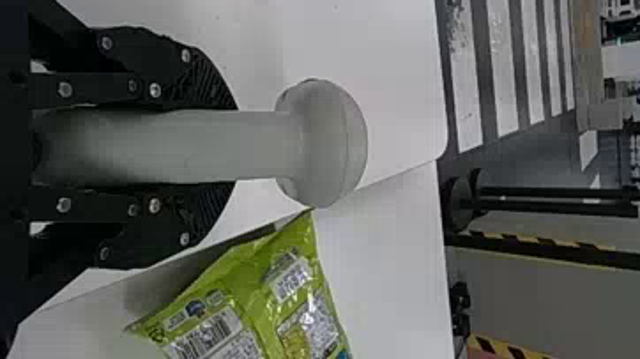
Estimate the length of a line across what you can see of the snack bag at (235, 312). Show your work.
Physical size ~ 15.7 cm
Edge pixels: (147, 338), (328, 285)
Size in the image = sqrt((328 - 147)**2 + (338 - 285)**2) = 189 px
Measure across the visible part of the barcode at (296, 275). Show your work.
Physical size ~ 4.0 cm
Edge pixels: (275, 294), (309, 265)
Size in the image = sqrt((309 - 275)**2 + (294 - 265)**2) = 45 px
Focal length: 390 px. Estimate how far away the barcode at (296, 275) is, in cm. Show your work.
Distance from the camera = focal length * physical size / size in the image = 390 * 4.0 / 45 = 34.7 cm
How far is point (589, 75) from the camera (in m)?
5.965
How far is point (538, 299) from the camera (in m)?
2.047
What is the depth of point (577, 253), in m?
1.210
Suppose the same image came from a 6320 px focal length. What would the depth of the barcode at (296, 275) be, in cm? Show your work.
Distance from the camera = focal length * physical size / size in the image = 6320 * 4.0 / 45 = 561.8 cm
